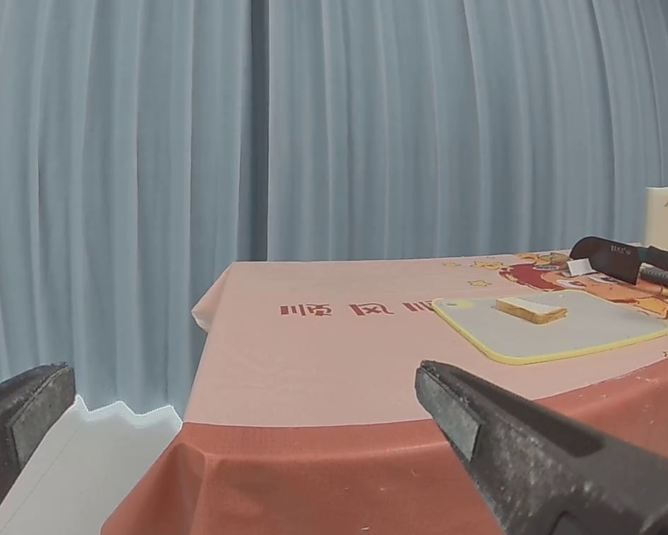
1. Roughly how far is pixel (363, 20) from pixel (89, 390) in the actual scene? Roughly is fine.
178 cm
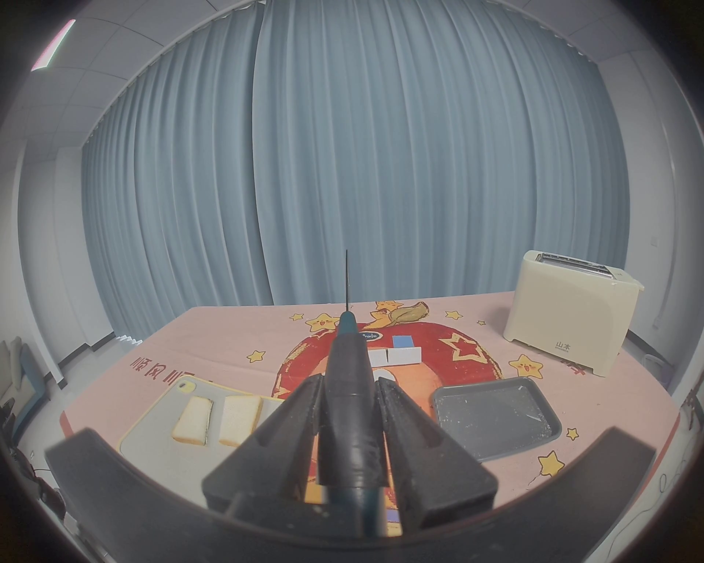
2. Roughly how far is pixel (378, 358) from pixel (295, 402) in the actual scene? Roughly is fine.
24 cm
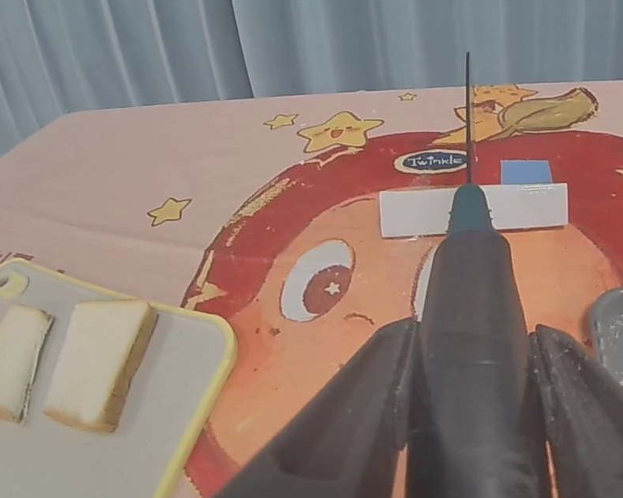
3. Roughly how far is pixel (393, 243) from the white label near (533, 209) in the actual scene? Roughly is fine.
9 cm
